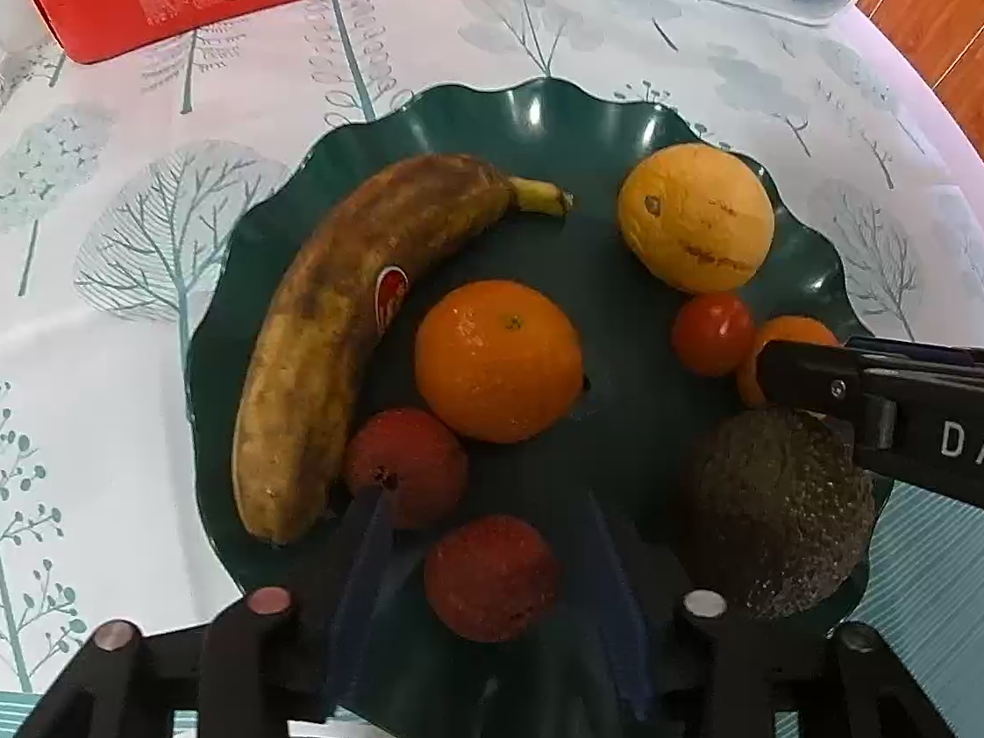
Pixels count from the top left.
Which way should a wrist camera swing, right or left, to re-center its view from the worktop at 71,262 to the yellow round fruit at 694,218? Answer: Right.
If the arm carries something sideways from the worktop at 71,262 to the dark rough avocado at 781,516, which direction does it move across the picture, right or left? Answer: Right.
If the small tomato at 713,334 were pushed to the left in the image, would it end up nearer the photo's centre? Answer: Yes.
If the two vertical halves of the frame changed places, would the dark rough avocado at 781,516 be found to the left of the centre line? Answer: Yes.
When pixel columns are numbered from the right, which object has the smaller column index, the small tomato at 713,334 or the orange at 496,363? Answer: The small tomato.
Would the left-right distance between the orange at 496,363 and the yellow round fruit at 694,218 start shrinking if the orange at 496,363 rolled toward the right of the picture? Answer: Yes.
